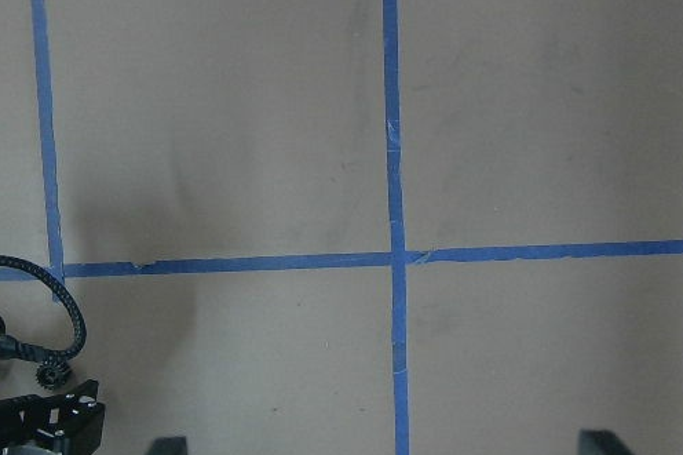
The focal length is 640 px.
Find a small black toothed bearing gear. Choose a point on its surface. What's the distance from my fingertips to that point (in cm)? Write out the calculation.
Where the fingertips would meet: at (379, 448), depth ≈ 16.0 cm
Small black toothed bearing gear: at (51, 375), depth ≈ 46.5 cm
Ahead = object depth - fingertip depth = 46.5 - 16.0 = 30.5 cm
Right of the fingertips ≈ -21.5 cm
Down from the fingertips ≈ 5.7 cm
Straight-line distance = √(ahead² + right² + down²) = √(30.5² + (-21.5)² + 5.7²) = 37.7 cm
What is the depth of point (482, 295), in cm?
46.6
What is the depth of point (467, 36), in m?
0.446
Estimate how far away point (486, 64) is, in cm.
44.9
